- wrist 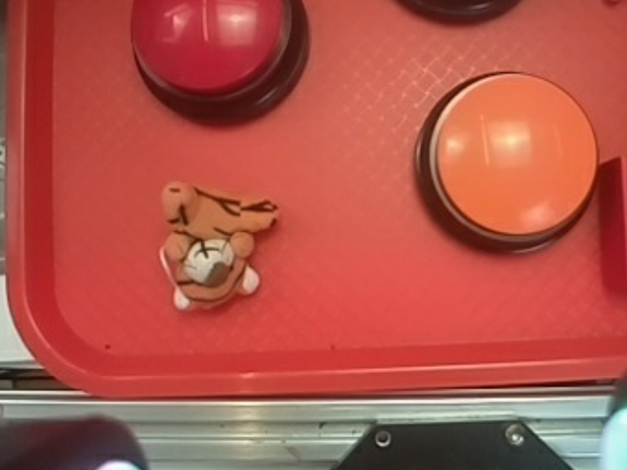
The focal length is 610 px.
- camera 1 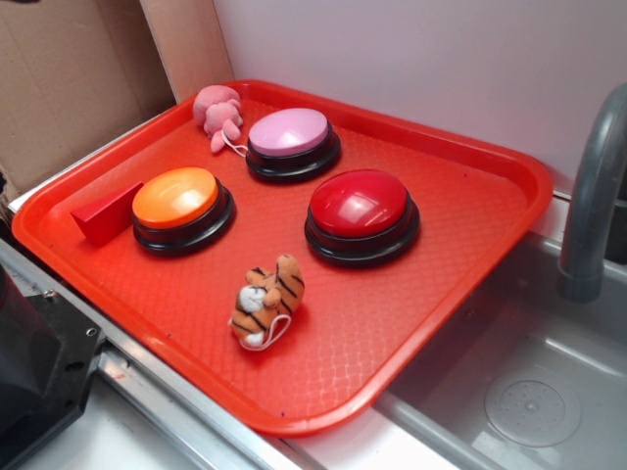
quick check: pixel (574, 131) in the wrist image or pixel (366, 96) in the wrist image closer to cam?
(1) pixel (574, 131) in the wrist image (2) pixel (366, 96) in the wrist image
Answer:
1
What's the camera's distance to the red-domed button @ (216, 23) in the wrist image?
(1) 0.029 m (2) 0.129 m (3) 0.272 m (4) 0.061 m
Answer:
3
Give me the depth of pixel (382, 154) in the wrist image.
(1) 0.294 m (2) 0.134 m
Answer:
1
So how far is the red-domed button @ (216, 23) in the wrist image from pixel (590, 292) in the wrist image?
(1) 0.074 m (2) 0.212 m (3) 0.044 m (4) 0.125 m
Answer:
2
